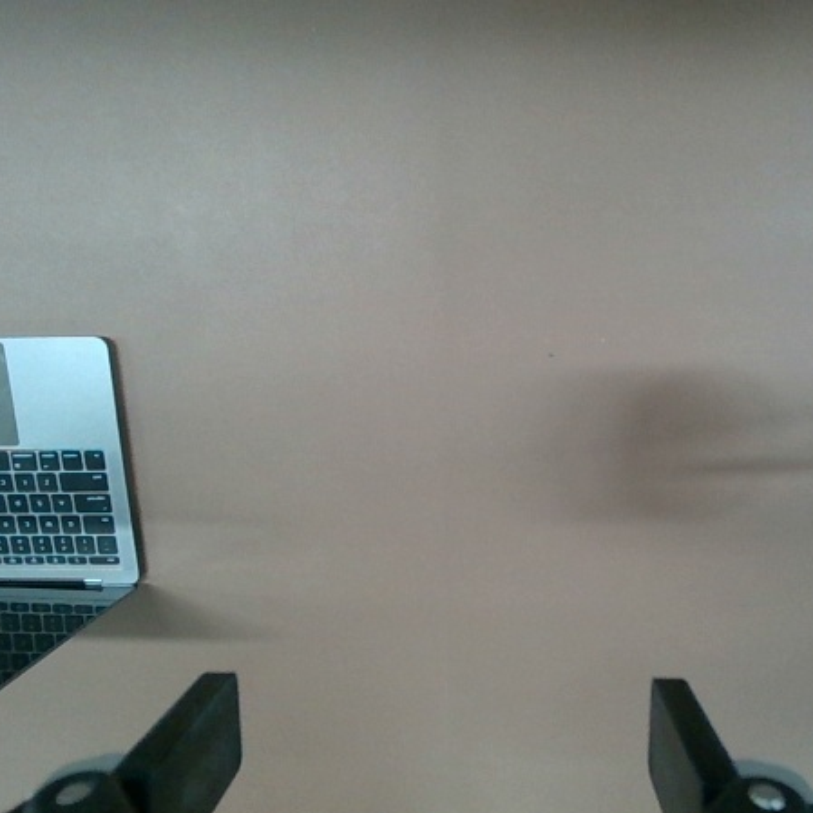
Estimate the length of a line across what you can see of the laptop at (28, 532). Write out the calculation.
Physical span ≈ 25.5 cm
Edge pixels: (28, 337), (28, 667)
Span in pixels = 667 - 337 = 330 px
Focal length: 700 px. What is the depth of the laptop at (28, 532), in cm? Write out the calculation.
Depth = focal length × physical span / span in pixels = 700 × 25.5 / 330 = 54.1 cm
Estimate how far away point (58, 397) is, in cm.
56.1
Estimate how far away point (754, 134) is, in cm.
51.1
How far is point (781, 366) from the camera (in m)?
0.55
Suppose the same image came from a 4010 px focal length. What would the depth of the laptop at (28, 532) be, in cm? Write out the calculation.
Depth = focal length × physical span / span in pixels = 4010 × 25.5 / 330 = 309.9 cm
